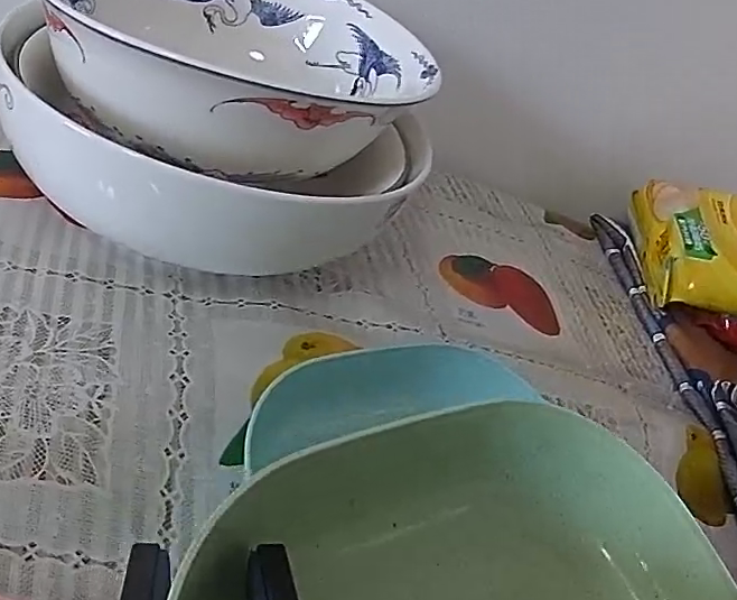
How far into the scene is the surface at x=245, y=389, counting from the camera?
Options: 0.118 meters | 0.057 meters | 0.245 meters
0.245 meters
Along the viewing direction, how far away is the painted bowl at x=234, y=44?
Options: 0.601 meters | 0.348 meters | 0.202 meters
0.348 meters
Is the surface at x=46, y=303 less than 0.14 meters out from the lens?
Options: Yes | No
No
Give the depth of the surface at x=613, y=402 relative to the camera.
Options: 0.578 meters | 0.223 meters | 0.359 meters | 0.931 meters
0.359 meters
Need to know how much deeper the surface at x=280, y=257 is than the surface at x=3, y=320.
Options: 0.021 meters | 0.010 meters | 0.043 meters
0.043 meters
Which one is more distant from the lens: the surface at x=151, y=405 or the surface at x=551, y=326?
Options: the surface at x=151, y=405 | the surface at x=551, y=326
the surface at x=551, y=326
